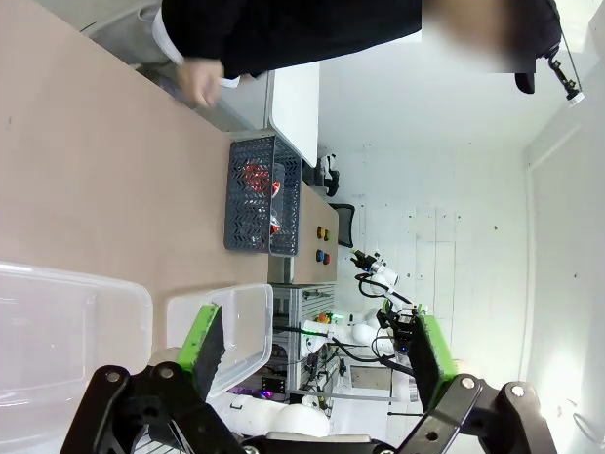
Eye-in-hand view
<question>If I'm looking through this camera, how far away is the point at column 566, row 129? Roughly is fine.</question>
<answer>Approx. 2.4 m.</answer>
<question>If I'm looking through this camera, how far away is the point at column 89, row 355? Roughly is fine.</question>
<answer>Approx. 0.4 m.</answer>
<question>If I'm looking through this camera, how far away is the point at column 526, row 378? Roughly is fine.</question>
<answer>Approx. 2.8 m.</answer>
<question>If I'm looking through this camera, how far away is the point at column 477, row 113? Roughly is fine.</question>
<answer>Approx. 2.9 m.</answer>
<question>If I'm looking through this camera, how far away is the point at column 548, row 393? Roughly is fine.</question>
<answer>Approx. 2.3 m.</answer>
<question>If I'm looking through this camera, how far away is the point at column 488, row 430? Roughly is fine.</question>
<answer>Approx. 0.1 m.</answer>
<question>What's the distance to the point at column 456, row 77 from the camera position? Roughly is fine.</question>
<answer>Approx. 2.5 m.</answer>
